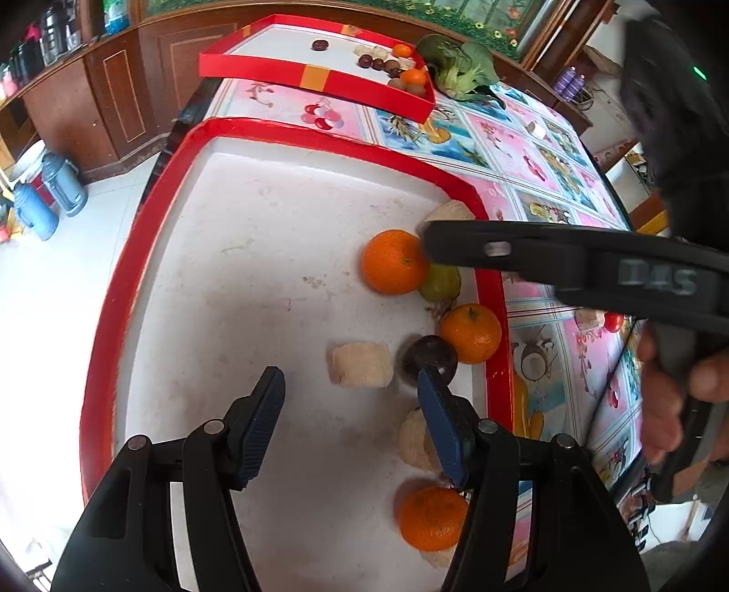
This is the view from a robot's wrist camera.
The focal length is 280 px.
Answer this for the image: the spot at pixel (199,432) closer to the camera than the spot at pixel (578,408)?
yep
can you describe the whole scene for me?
a large white tray with a red rim sits on a table with a colorful fruit-print cloth, with oranges, pale chunks, a dark round item and a green one gathered toward its right side. a second red-edged tray with more small items and a leafy green vegetable are further back. black gripper fingers come in from the bottom, a hand and another dark device are on the right, and wooden paneling and a pale floor show on the left.
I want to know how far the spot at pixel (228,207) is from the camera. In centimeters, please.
about 15.2 centimeters
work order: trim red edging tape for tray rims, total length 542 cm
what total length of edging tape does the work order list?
the work order lists 542 cm of edging tape.
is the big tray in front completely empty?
no, it has things in it
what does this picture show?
a black gripper reaching over a red-rimmed white tray that holds oranges, pale chunks and a few other round items on a patterned tablecloth.
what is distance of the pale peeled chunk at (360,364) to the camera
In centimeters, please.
about 11.9 centimeters
